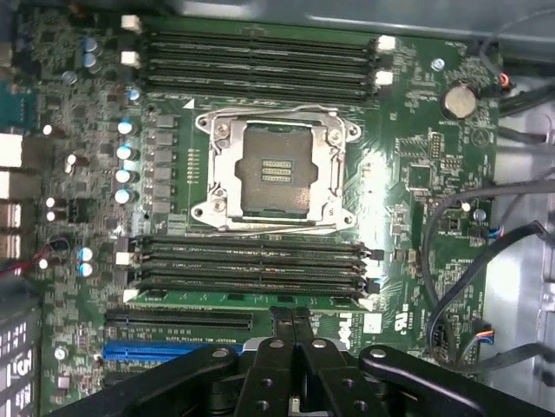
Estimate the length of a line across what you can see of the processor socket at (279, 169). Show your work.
Actual span ≈ 8.3 cm
Opposite edges: (208, 167), (343, 171)
Apparent span = √((343 - 208)² + (171 - 167)²) = 135 px
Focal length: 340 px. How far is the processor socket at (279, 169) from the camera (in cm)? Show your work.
Depth = focal length × actual span / apparent span = 340 × 8.3 / 135 = 20.9 cm
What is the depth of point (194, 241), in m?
0.21
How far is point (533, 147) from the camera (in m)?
0.23
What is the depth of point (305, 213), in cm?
21.3
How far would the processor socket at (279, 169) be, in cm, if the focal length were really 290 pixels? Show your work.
Depth = focal length × actual span / apparent span = 290 × 8.3 / 135 = 17.8 cm
